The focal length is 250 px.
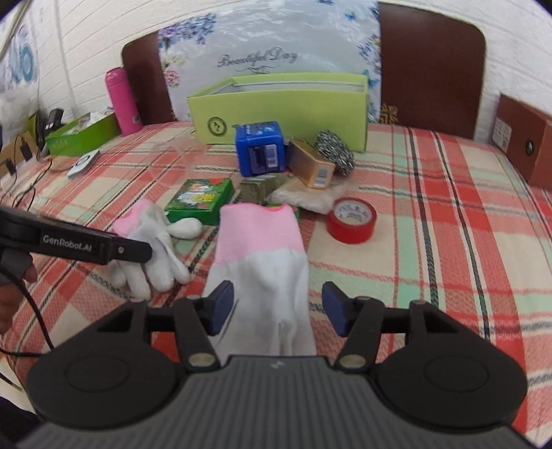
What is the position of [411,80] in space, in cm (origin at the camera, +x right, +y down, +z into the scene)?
(24.9, -26.3, 37.5)

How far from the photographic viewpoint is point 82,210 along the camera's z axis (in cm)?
32.3

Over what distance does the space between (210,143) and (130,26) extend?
0.494 metres

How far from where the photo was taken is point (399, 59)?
35.8 cm

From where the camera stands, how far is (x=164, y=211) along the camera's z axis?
26.3 centimetres

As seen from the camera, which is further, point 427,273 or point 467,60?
point 467,60

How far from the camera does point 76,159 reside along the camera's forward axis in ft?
1.697

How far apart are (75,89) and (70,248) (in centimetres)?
98.1

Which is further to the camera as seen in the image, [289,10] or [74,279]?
[289,10]

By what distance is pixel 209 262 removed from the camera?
22.3cm

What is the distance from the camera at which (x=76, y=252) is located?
123 millimetres

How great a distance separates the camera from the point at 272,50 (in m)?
0.423

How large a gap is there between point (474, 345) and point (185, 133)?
0.546 meters

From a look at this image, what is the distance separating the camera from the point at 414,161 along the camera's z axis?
1.067 ft

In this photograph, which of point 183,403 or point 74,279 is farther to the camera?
point 74,279

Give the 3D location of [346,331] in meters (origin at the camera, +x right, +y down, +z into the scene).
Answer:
(0.027, 0.042, 0.091)

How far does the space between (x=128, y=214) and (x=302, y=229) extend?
0.224 meters

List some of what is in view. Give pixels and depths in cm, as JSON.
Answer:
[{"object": "red tape roll", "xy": [351, 221], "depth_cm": 22.6}]
